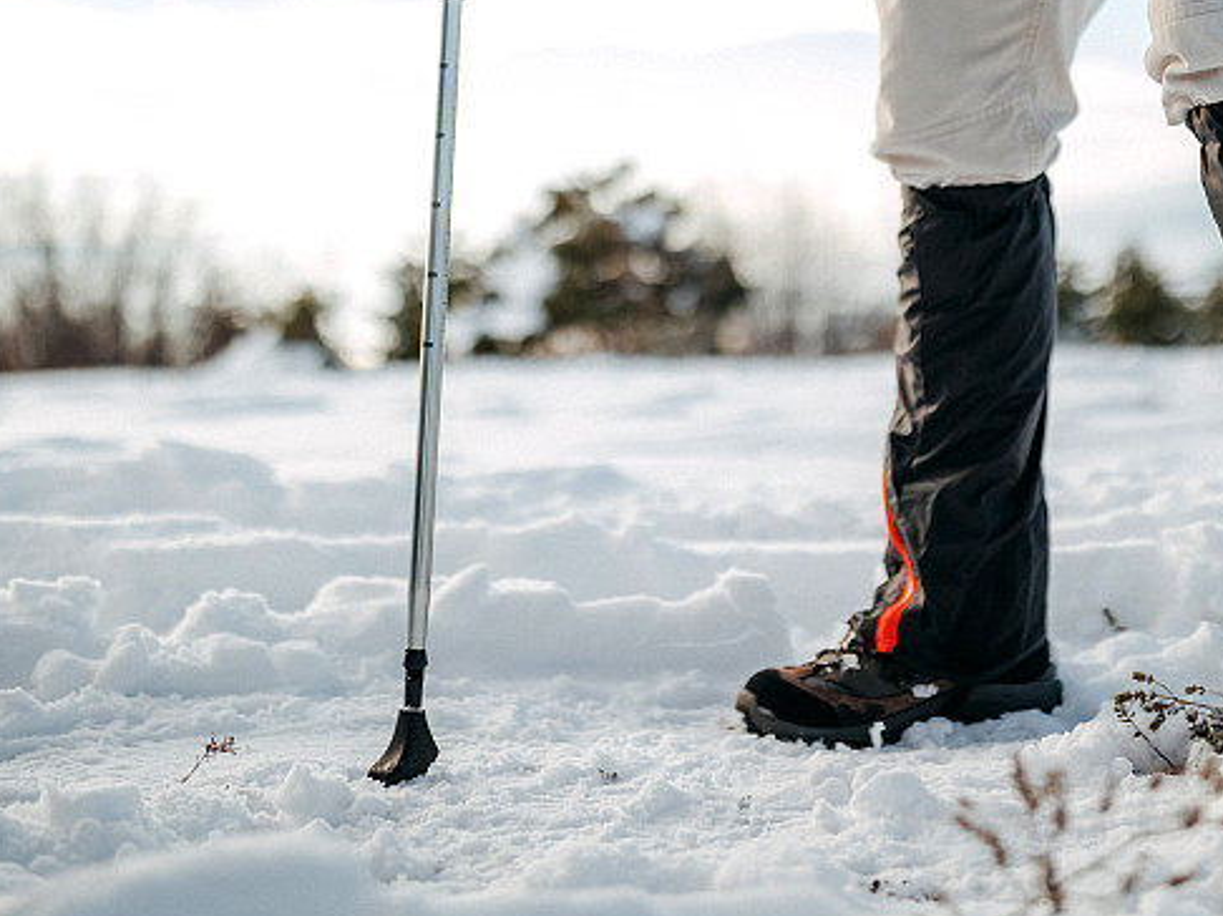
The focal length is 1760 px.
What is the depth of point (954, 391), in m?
1.61
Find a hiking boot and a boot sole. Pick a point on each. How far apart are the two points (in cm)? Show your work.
Hiking boot: at (884, 698), depth ≈ 157.0 cm
Boot sole: at (919, 713), depth ≈ 157.3 cm
Gap across the image ≈ 3.5 cm
Depth gap = 157.3 − 157.0 = 0.3 cm
Distance = √(gap across the image² + depth gap²) = √(3.5² + 0.3²) = 3.5 cm
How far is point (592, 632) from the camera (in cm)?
183.4
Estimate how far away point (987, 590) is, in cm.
161.4
